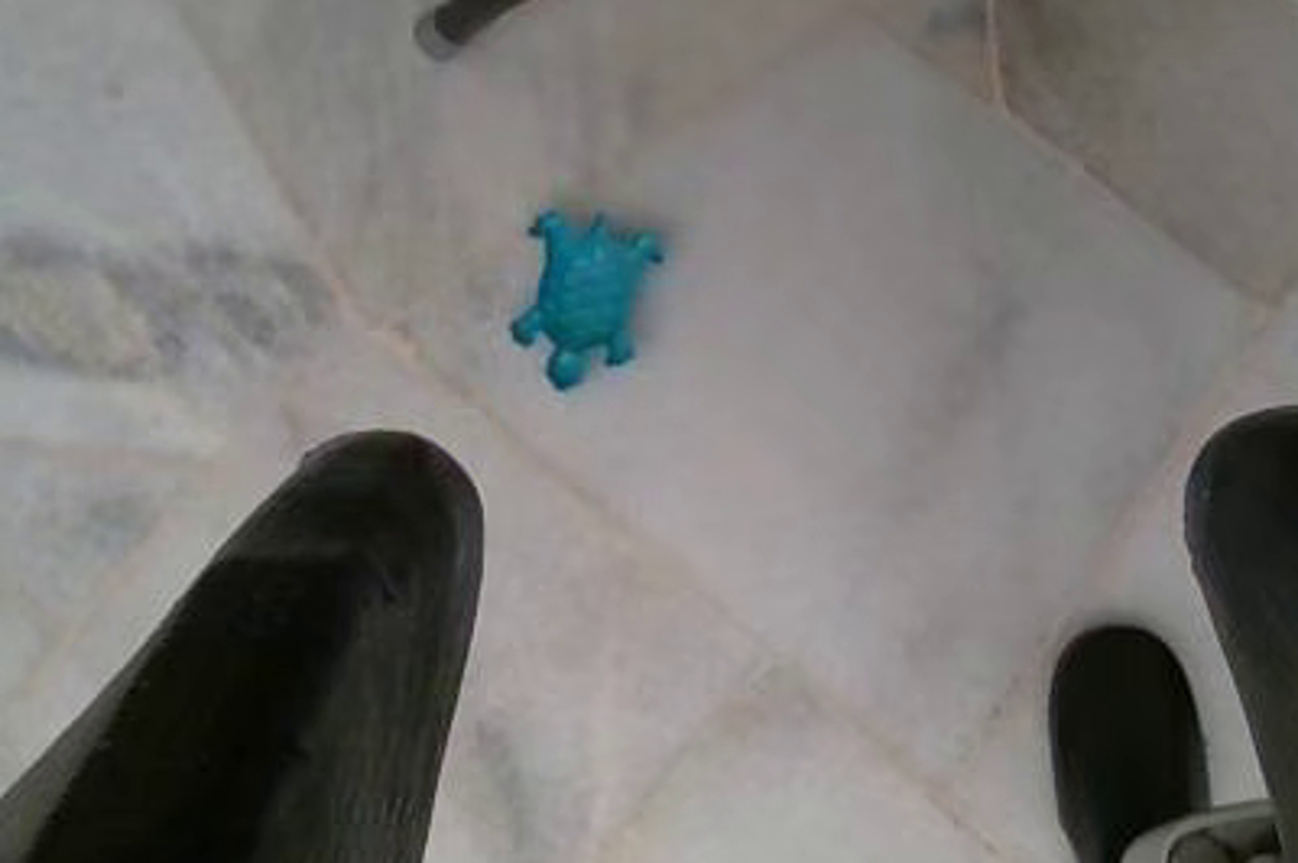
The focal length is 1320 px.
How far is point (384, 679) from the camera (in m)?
0.08
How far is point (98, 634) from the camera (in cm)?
72.0
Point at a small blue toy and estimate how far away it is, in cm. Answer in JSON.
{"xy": [588, 293], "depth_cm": 68.5}
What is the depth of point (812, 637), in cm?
66.6
